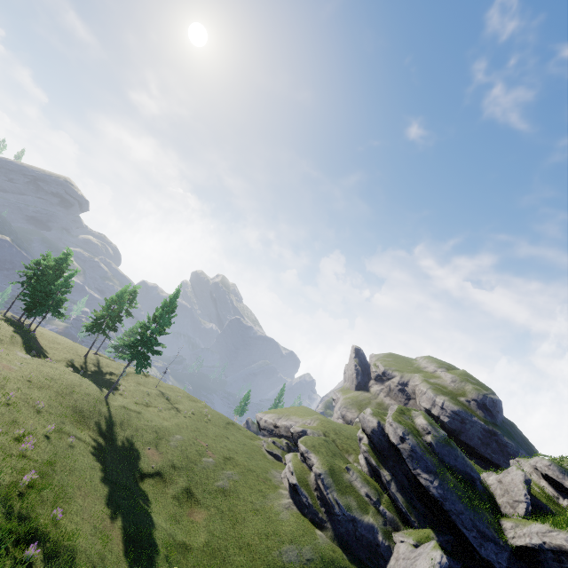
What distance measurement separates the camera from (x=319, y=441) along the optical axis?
38.9 meters

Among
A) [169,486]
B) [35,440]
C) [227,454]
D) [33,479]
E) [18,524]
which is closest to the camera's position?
[18,524]

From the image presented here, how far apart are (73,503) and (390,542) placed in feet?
92.7

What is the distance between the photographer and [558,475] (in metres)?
30.6

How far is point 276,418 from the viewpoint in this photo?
55031mm

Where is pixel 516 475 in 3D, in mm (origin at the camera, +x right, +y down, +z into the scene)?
(24827, 20382, 30266)

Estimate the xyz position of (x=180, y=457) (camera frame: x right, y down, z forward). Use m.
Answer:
(-11.37, 19.08, 31.23)

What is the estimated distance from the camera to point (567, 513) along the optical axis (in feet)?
89.7

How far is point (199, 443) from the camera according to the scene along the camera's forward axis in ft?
118

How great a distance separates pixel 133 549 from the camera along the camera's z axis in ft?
61.0

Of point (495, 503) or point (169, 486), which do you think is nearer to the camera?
point (169, 486)

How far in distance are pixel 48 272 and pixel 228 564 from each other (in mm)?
48190

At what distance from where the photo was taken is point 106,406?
103 feet

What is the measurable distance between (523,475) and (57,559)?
1580 inches

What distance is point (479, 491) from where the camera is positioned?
2997 cm

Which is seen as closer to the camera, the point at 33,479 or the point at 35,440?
the point at 33,479

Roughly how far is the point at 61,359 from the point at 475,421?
6701 cm

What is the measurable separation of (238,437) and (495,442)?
4344 centimetres

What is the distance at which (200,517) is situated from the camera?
25.6 metres

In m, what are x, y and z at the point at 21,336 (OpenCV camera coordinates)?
(-32.20, 6.48, 34.88)

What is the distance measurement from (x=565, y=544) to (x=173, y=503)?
3243cm

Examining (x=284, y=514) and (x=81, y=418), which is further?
(x=284, y=514)

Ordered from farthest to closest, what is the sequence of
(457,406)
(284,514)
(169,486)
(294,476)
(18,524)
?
(457,406), (294,476), (284,514), (169,486), (18,524)
